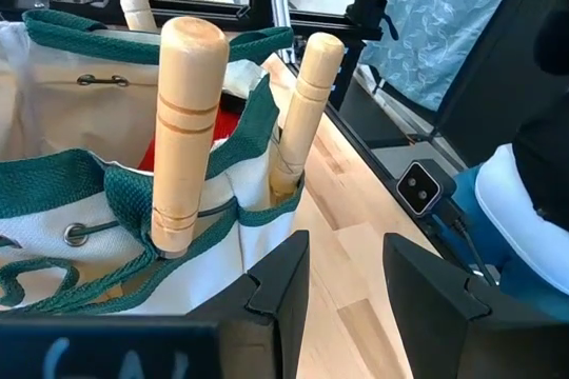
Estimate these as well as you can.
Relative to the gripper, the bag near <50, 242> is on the left.
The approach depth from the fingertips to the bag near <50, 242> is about 2.2 centimetres.
